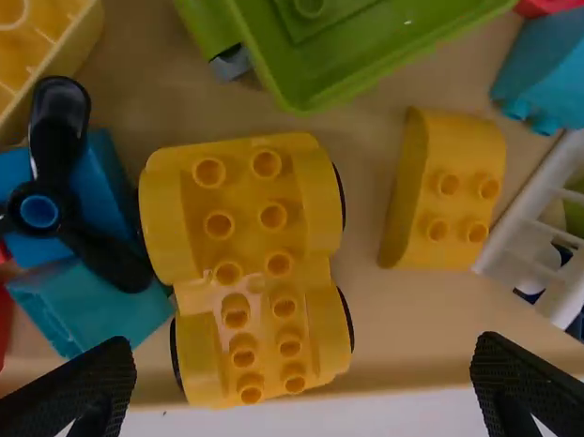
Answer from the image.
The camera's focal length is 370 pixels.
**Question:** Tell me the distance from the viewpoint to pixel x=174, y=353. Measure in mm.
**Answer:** approx. 124 millimetres

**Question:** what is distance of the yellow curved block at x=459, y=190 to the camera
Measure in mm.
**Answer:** approx. 126 millimetres

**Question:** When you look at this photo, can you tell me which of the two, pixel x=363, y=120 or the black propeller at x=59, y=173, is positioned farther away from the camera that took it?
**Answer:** pixel x=363, y=120

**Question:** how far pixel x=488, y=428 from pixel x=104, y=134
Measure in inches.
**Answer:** approx. 5.3 inches

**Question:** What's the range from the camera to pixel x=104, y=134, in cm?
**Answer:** approx. 11.6 centimetres

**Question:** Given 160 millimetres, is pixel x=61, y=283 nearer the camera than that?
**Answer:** yes

